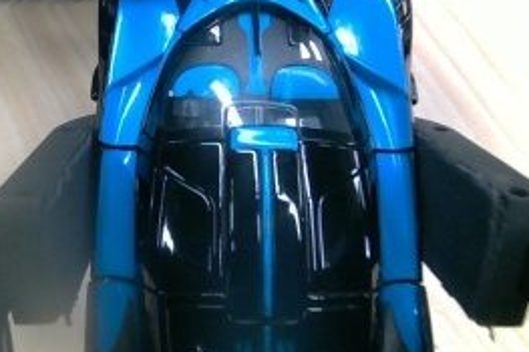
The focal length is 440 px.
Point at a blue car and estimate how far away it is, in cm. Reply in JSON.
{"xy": [254, 264], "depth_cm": 6.9}
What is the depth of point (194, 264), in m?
0.07
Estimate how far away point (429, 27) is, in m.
0.19
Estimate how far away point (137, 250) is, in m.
0.07
